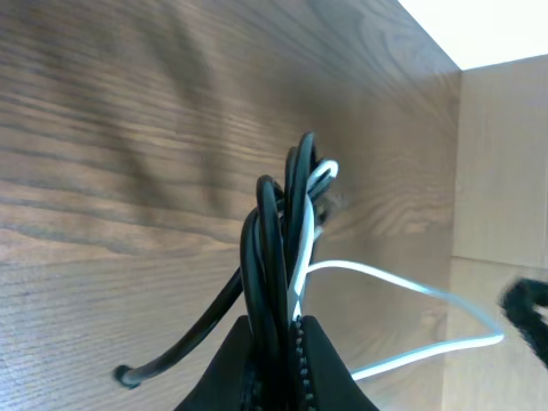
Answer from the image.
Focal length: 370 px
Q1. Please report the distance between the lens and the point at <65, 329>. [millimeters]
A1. About 223 mm.

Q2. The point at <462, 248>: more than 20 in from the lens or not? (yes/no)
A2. Yes.

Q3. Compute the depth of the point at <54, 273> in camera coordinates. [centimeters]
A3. About 21.7 cm.

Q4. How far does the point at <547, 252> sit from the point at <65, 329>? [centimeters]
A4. About 79.9 cm.

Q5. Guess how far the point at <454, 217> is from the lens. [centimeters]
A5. About 80.7 cm.

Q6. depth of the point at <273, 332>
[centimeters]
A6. About 8.9 cm.

